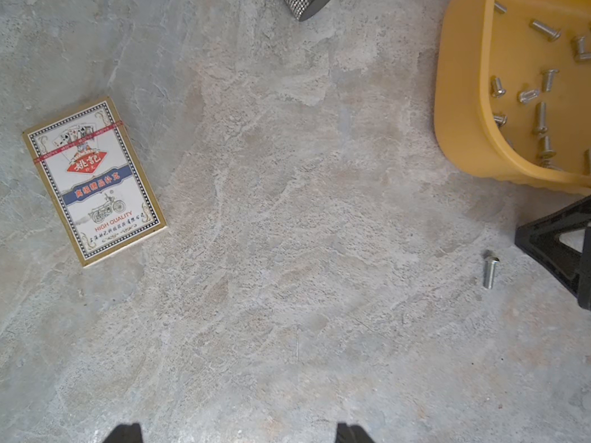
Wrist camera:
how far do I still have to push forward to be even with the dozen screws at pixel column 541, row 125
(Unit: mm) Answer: 226 millimeters
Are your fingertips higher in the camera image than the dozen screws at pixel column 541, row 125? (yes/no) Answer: No
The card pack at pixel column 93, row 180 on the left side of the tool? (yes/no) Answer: Yes
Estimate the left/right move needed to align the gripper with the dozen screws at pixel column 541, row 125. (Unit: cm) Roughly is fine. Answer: Right: 23 centimeters
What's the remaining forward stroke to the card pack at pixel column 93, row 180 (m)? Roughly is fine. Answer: 0.16 meters
